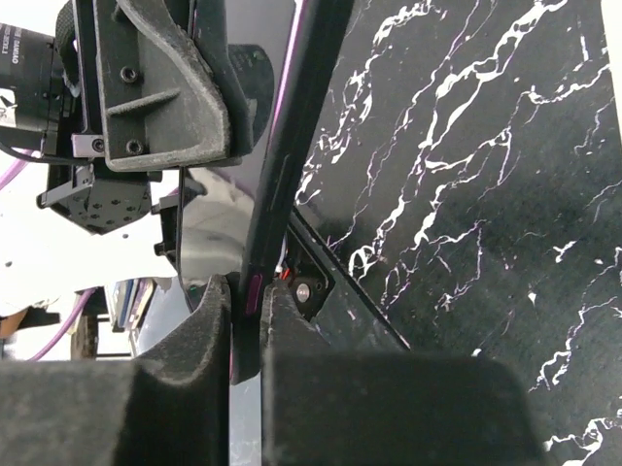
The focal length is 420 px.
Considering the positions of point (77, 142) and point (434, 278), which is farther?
point (434, 278)

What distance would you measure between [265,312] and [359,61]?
390mm

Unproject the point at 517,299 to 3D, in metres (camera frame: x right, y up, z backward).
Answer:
(0.136, -0.044, -0.290)

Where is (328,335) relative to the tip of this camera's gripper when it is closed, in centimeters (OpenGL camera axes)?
(3.7, -8.5, -28.4)

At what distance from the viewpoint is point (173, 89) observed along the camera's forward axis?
0.467 ft

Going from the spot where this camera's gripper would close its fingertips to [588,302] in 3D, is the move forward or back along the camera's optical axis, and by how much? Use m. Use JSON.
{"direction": "forward", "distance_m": 0.111}

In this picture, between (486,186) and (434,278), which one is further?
(434,278)

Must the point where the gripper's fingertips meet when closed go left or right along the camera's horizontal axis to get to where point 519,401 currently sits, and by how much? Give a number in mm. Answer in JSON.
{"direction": "right", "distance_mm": 37}

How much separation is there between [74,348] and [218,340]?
210.3 cm

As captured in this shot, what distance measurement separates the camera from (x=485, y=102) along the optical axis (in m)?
0.325

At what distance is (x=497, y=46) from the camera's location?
0.323m

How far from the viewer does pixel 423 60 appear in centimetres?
37.4

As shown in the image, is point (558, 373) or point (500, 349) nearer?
point (558, 373)

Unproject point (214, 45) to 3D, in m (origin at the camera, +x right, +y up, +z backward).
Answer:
(-0.033, 0.063, -0.139)

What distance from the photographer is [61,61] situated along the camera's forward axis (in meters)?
0.225

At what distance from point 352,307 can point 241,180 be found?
302 millimetres

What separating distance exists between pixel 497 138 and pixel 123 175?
0.264 m

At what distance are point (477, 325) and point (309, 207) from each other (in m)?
0.225

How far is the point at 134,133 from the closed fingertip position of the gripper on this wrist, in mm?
83

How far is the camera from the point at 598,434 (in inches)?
9.76

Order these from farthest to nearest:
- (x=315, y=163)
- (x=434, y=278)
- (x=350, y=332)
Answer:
(x=315, y=163), (x=350, y=332), (x=434, y=278)

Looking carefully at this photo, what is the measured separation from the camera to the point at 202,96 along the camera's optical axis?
0.127m

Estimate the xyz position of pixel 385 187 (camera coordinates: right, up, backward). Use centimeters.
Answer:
(6.6, 4.1, -39.1)

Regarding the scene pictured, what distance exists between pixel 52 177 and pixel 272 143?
25.8 cm

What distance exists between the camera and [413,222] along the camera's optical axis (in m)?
0.362

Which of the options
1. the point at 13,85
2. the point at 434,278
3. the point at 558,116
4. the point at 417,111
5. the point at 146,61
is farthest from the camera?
the point at 417,111

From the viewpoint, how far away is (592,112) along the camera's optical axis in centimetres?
27.0
